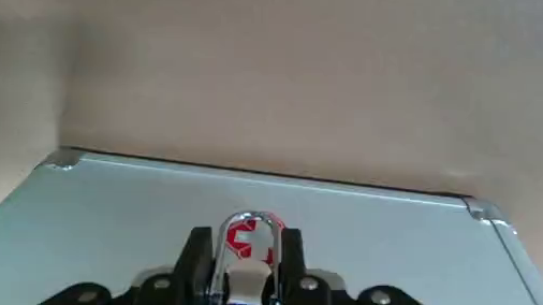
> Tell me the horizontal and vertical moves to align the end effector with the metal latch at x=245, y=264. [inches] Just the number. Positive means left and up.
+0.0, -0.2
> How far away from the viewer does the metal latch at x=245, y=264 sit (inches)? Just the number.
6.1
